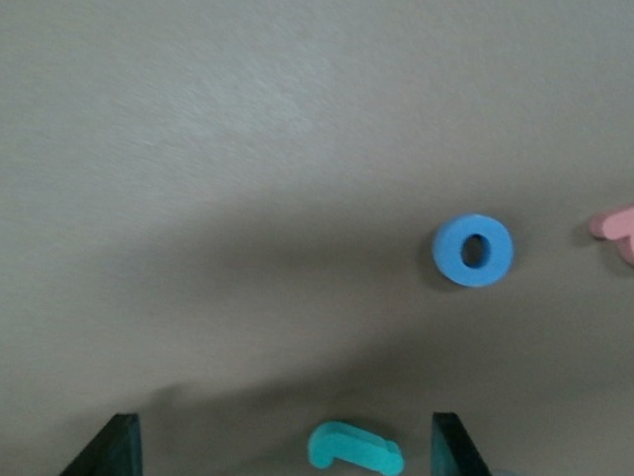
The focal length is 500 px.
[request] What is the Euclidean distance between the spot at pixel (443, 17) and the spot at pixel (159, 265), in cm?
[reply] It's about 12.6cm.
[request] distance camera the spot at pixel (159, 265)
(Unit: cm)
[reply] Maybe 16.8cm.
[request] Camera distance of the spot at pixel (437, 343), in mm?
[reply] Around 175mm.
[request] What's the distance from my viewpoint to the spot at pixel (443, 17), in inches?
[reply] I'd say 6.4in.
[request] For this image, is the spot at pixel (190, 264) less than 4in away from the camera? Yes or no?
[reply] No
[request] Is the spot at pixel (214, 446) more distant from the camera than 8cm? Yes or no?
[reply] Yes
